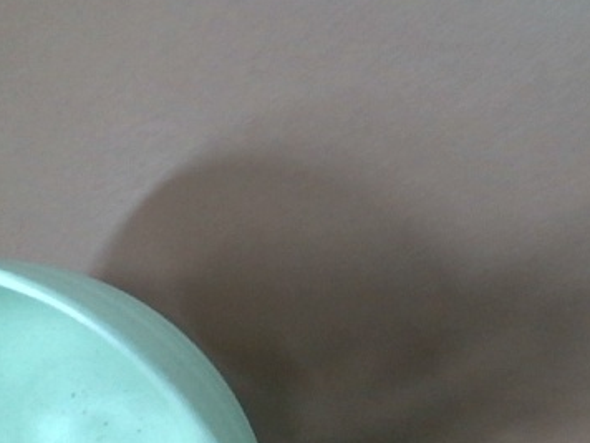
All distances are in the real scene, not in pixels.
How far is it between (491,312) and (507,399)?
0.086ft

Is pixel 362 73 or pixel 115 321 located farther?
pixel 362 73

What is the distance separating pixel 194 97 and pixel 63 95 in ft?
0.147

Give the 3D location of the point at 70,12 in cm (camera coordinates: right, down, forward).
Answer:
(-6.7, -6.2, 19.9)

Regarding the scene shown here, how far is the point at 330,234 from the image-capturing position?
18.6cm

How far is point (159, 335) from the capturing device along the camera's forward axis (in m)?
0.140

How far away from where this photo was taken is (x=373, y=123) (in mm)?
177

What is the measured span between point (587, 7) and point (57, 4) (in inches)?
5.86

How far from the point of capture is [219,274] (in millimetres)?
199

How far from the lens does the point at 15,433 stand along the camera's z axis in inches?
7.05

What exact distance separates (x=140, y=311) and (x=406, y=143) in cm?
8.3

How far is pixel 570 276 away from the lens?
16.8 centimetres

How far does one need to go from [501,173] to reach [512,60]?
2.8cm

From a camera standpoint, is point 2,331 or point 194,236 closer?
point 2,331

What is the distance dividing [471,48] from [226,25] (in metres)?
0.068

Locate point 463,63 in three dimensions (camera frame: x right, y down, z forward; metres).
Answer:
(0.043, -0.040, 0.167)

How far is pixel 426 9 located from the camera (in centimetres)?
16.8

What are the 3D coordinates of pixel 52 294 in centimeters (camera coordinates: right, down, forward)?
(-4.7, 1.4, 12.3)

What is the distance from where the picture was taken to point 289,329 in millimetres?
195

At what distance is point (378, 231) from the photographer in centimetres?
18.2

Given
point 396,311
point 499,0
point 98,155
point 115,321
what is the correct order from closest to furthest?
point 115,321
point 499,0
point 396,311
point 98,155

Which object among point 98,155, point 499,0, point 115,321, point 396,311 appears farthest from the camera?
point 98,155

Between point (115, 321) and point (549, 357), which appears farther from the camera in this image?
point (549, 357)
